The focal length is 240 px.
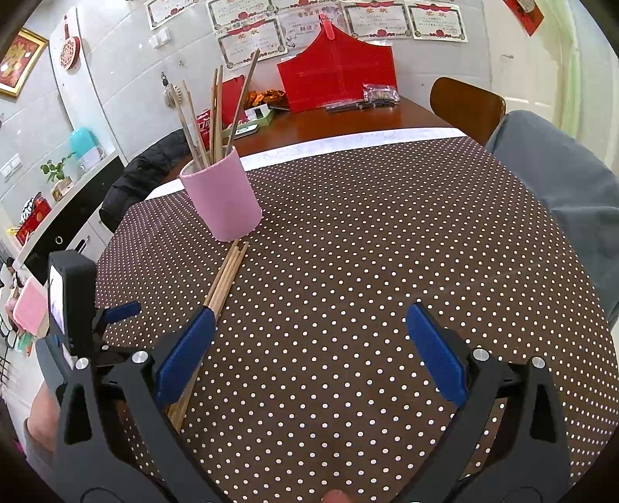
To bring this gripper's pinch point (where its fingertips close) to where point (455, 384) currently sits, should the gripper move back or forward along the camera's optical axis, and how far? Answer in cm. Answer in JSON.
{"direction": "back", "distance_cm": 7.1}

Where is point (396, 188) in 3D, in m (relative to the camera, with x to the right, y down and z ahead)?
(0.120, -0.070, 0.315)

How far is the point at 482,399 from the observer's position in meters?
0.043

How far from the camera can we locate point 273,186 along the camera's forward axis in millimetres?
397

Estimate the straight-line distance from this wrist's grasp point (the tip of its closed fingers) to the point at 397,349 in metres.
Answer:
0.093

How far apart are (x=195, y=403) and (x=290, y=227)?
23.3 cm

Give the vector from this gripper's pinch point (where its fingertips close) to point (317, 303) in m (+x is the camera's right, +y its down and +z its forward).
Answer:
(0.005, 0.024, 0.088)

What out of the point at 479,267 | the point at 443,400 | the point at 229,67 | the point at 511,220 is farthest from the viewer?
the point at 229,67

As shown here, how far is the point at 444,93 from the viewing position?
66.4 centimetres

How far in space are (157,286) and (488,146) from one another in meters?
0.723

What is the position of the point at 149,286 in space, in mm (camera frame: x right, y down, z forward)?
(-237, 71, 287)

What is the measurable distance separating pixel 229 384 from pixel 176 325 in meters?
0.104

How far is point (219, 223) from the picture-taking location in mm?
296

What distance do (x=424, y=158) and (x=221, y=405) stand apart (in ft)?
1.439

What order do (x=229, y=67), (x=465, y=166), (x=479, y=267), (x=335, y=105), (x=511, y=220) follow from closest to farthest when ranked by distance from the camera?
(x=479, y=267) → (x=511, y=220) → (x=465, y=166) → (x=335, y=105) → (x=229, y=67)

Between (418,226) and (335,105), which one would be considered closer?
(418,226)

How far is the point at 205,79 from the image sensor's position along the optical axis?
835mm

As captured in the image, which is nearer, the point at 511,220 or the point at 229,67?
the point at 511,220

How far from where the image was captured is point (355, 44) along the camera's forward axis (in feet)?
1.939

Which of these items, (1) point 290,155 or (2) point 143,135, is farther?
(2) point 143,135

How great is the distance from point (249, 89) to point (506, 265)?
1091mm

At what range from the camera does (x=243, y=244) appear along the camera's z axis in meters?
0.305

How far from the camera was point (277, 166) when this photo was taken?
0.447m

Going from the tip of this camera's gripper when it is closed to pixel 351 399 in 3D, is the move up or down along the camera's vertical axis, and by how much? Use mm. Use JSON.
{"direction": "down", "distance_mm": 83}

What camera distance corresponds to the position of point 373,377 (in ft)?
0.510

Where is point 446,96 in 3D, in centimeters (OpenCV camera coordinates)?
(49.9, -52.3, 65.9)

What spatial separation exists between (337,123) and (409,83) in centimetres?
58.0
